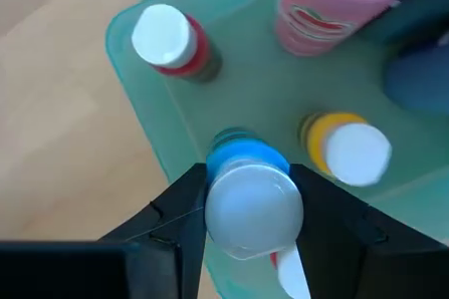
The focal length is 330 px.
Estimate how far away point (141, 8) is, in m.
0.183
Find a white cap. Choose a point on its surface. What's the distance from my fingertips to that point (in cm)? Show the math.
Where the fingertips would meet: pixel (247, 178), depth: about 11.0 cm
White cap: pixel (164, 36), depth: about 14.4 cm
Forward = object depth - fingertip depth = 14.4 - 11.0 = 3.4 cm
Right of the fingertips: about -3.3 cm
Down from the fingertips: about -5.7 cm
Distance = sqrt(forward^2 + right^2 + down^2) = sqrt(3.4^2 + (-3.3)^2 + (-5.7)^2) = 7.4 cm
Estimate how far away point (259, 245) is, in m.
0.088
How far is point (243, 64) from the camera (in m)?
0.242
